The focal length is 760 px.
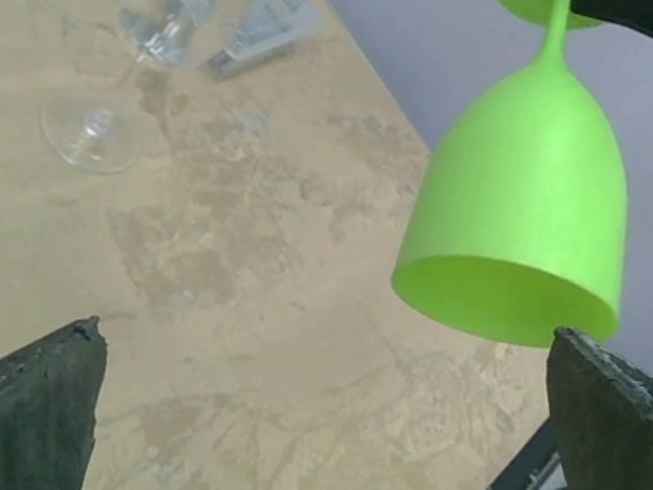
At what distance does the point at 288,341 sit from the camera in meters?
0.526

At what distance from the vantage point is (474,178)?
0.841 feet

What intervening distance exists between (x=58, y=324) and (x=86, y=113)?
163mm

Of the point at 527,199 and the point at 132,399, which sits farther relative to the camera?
the point at 132,399

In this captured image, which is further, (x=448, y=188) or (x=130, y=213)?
(x=130, y=213)

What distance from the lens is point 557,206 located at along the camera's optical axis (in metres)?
0.244

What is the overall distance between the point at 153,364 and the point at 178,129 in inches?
7.64

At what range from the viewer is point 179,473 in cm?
42.8

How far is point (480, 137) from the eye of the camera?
266 mm

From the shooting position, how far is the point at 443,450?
0.564 metres

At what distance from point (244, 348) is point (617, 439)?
40.7 centimetres

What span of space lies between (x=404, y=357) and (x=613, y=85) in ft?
1.137

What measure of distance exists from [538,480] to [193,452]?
1.015 ft

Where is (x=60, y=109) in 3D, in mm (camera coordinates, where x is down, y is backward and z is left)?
(-90, -509, 177)

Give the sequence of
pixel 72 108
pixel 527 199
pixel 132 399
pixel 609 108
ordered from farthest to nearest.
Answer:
pixel 609 108 > pixel 72 108 > pixel 132 399 > pixel 527 199

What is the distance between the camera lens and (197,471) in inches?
17.12

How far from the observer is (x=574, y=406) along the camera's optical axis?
0.127 m

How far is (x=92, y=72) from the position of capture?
0.546 m

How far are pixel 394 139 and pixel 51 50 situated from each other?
338 mm

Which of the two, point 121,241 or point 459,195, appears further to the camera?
point 121,241

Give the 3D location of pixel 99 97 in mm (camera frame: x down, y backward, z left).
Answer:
(-104, -536, 160)

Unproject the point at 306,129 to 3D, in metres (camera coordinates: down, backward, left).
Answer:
(-0.103, -0.667, 0.017)

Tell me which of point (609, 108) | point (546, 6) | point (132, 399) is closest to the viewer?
point (546, 6)
